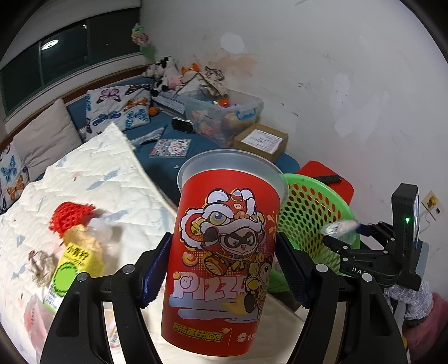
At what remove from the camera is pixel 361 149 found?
0.595 metres

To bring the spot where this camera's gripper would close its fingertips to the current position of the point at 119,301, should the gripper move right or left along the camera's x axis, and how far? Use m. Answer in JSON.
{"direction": "left", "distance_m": 0.043}

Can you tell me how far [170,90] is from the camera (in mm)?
1193

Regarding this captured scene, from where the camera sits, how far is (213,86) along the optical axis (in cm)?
98.0

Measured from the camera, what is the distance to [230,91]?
0.993 metres

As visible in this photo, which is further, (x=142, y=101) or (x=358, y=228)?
(x=142, y=101)

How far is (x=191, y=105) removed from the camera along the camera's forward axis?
3.016 ft

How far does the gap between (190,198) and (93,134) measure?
1.447 meters

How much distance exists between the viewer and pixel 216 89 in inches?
38.38

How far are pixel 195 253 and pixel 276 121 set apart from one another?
3.188 feet

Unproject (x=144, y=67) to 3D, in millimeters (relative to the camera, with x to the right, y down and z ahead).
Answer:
(-839, -1312, 1339)

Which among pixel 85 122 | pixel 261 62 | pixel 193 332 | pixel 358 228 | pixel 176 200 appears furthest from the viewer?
pixel 85 122

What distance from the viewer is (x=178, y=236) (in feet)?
0.307

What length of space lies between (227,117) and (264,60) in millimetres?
410

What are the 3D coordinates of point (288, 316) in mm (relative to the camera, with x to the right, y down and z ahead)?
(81, 156, 160)

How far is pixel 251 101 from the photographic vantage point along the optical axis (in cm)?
91.4

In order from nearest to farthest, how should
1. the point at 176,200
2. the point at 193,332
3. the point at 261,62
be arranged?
1. the point at 193,332
2. the point at 176,200
3. the point at 261,62

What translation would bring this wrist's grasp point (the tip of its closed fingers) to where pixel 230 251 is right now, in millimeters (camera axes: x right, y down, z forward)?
(4, -4, -48)

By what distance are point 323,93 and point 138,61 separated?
2.150 metres

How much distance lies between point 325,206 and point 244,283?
1.271 feet

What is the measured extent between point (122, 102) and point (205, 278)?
1.513 meters

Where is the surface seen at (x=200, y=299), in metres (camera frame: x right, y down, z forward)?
(-0.011, 0.053, 0.071)

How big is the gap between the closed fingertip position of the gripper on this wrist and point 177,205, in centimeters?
56.0

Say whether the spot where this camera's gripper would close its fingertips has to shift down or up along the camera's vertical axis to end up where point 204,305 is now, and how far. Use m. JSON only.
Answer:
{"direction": "down", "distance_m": 0.021}

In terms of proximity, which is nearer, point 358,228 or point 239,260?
point 239,260

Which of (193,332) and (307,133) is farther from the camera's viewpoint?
(307,133)

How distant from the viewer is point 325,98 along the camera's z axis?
2.032 ft
